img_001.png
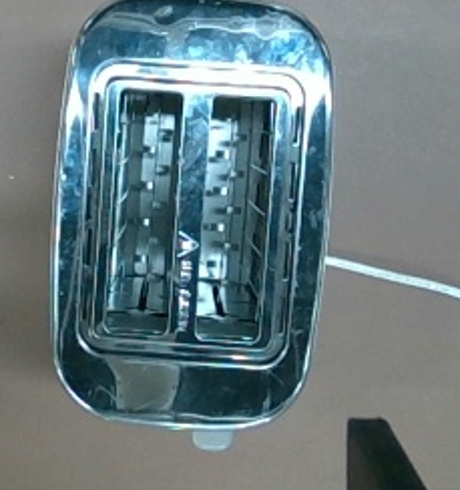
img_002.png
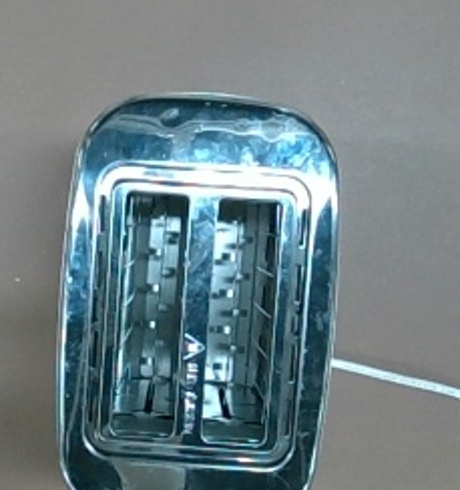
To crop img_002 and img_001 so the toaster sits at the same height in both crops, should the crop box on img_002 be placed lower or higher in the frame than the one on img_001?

lower

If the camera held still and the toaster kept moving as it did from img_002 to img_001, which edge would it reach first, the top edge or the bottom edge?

the top edge

